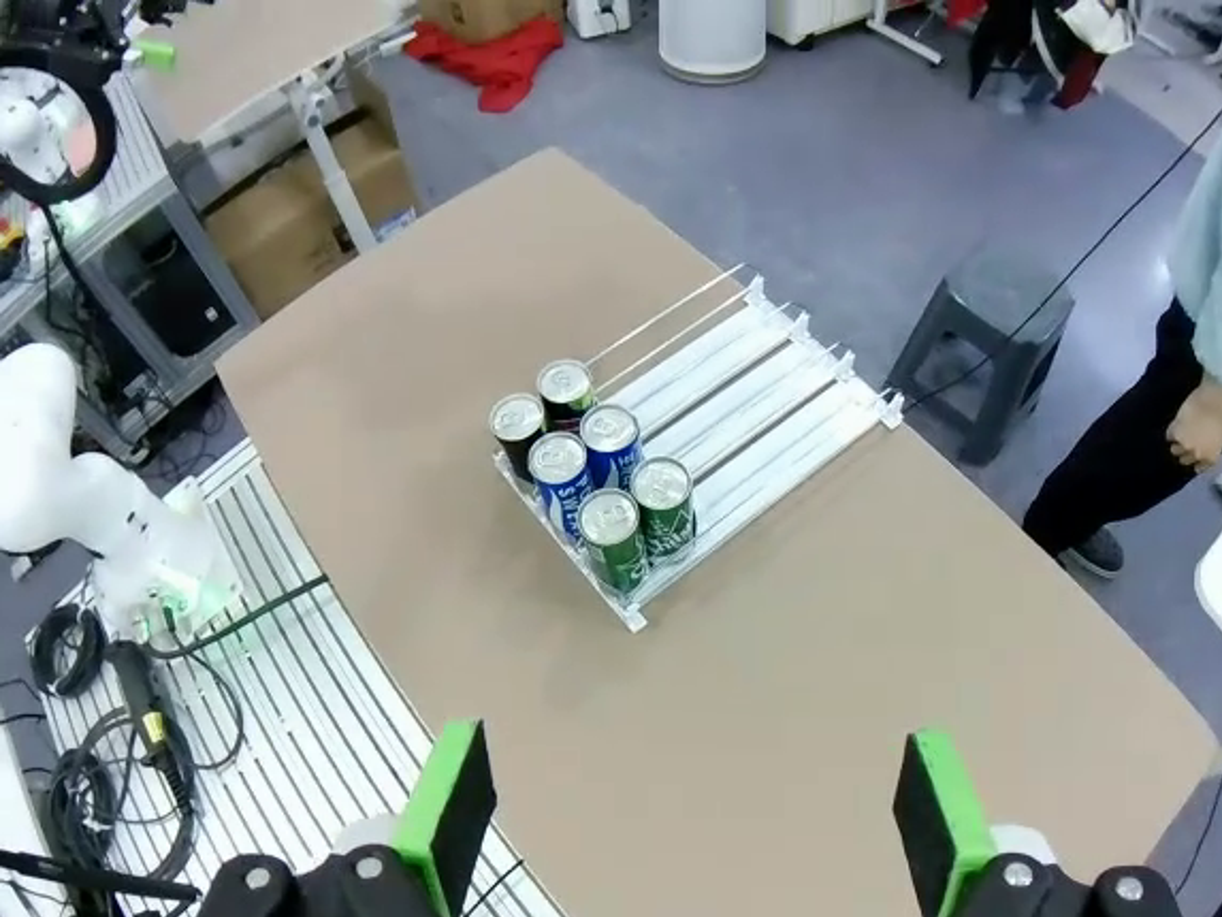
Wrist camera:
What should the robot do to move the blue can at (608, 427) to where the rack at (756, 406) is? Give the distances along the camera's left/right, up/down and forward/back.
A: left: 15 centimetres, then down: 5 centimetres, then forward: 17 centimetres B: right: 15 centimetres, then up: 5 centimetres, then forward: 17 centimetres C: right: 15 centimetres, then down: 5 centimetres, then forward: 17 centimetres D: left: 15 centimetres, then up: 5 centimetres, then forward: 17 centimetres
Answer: B: right: 15 centimetres, then up: 5 centimetres, then forward: 17 centimetres
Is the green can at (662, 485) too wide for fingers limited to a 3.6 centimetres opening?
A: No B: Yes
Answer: B: Yes
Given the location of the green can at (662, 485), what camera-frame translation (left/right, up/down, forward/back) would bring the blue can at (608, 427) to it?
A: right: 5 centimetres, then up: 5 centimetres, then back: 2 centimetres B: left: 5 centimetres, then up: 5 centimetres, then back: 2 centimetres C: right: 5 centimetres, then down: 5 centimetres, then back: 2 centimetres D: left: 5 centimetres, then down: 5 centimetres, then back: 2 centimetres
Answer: C: right: 5 centimetres, then down: 5 centimetres, then back: 2 centimetres
